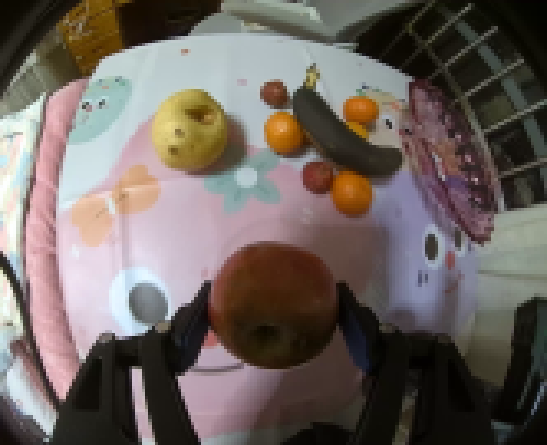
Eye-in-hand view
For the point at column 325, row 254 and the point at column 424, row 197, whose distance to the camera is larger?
the point at column 424, row 197
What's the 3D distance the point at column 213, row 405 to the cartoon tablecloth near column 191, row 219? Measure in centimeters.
19.2 centimetres
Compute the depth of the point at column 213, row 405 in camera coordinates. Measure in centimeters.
15.7 centimetres
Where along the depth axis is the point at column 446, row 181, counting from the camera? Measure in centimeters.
26.7 centimetres
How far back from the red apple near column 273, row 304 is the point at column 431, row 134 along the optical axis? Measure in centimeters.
19.6 centimetres
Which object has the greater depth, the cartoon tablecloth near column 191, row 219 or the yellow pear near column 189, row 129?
the cartoon tablecloth
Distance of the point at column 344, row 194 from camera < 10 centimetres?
no
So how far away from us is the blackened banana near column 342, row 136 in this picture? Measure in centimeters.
15.6 centimetres
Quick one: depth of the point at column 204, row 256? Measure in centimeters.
17.6 centimetres
